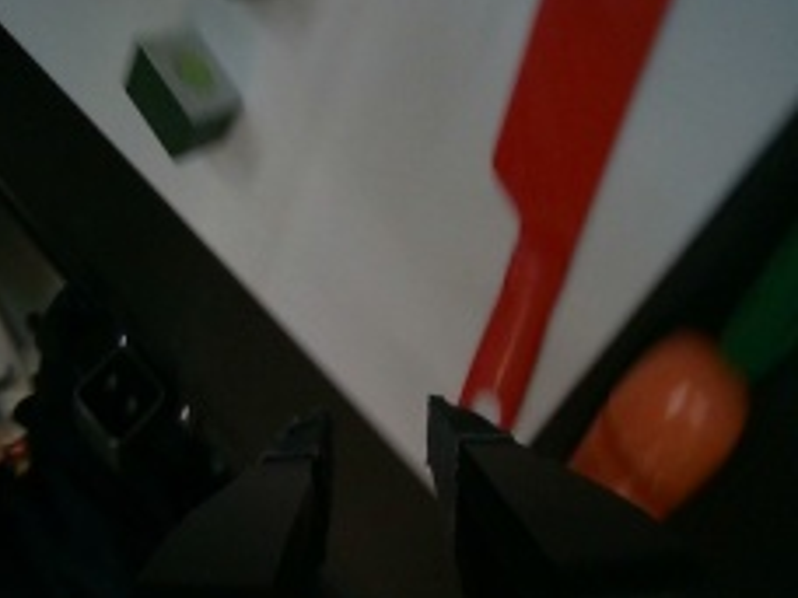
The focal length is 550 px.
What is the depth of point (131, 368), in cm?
36.5
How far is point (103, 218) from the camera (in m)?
0.347
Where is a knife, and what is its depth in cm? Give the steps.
Pixel: (568, 127)
Endpoints: (498, 132), (603, 172)
Size in the image = √((603 - 498)² + (172 - 132)²) = 112 px
True size ≈ 3.9 cm
Distance = focal length × true size / size in the image = 550 × 3.9 / 112 = 19.2 cm
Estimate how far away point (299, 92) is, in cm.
24.5
